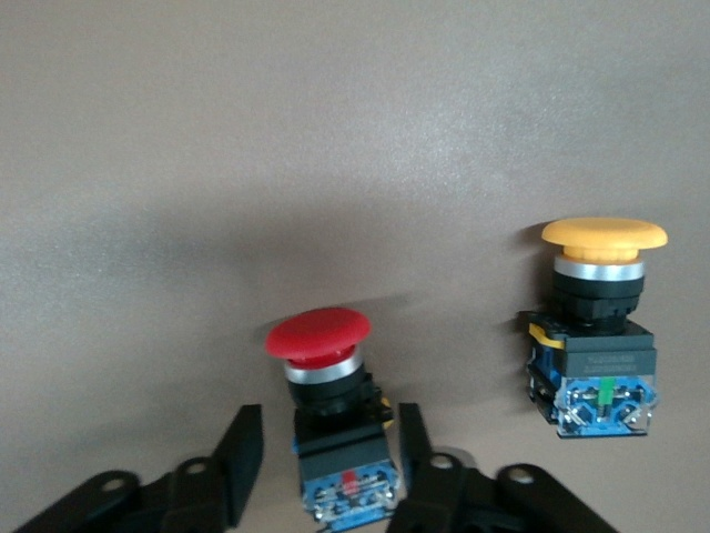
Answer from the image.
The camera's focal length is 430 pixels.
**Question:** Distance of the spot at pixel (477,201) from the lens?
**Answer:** Estimated at 167 millimeters.

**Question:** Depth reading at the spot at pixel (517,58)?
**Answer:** The spot at pixel (517,58) sits about 158 millimeters away.

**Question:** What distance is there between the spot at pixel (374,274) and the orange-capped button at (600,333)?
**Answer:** About 85 millimeters.

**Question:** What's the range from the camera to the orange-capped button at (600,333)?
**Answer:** Somewhere near 151 millimeters.

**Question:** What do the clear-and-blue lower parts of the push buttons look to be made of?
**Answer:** Plastic

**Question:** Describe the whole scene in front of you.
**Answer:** I see a plain grey-beige surface with soft shadows and a faint sheen. A red mushroom-head push button sits between my black gripper fingers, and a similar yellow one lies off to the right. Both have a silver ring, a dark body and a blue and clear base.

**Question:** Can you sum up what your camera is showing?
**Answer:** Two mushroom-head push buttons, one red and one yellow, lie on a plain greyish surface, with my black gripper fingers at the bottom edge.

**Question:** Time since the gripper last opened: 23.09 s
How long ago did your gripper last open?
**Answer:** My gripper last opened 23.09 seconds ago.

